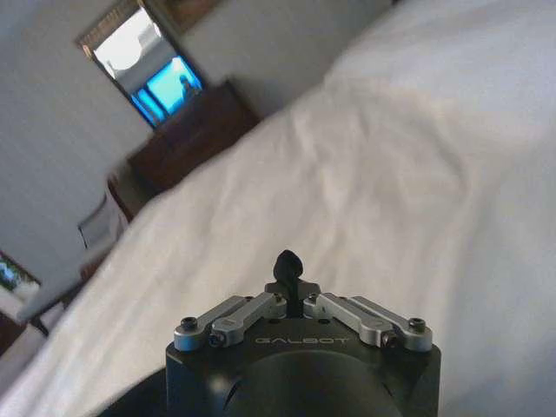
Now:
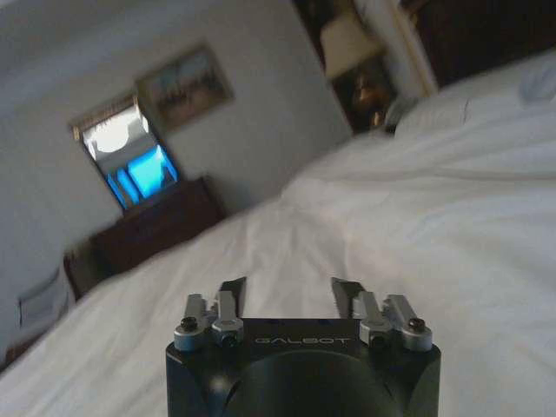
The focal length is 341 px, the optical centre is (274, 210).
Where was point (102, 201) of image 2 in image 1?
[131, 122]
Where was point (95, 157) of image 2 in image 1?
[114, 76]
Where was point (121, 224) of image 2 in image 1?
[153, 143]
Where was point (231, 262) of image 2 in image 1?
[288, 160]
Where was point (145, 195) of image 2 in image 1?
[169, 110]
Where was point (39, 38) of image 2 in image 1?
out of view
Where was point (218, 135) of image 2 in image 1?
[238, 30]
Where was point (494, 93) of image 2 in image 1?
out of view
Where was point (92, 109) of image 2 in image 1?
[96, 19]
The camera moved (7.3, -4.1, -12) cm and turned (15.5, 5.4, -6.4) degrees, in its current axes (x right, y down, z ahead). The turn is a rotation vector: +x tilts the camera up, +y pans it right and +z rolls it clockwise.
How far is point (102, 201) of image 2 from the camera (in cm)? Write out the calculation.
Match in image 1: (131, 122)
Lens distortion: small
Without the rotation = (131, 122) rotated by (-15.5, -5.4, 6.4) degrees = (104, 197)
Parallax in y = 197 − 201 = -4 px, too small to triangulate
Estimated depth ≈ 332.8 cm
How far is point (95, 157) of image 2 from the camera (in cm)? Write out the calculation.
Match in image 1: (114, 76)
Lens distortion: small
Without the rotation = (114, 76) rotated by (-15.5, -5.4, 6.4) degrees = (97, 153)
Parallax in y = 153 − 157 = -4 px, too small to triangulate
Estimated depth ≈ 324.3 cm
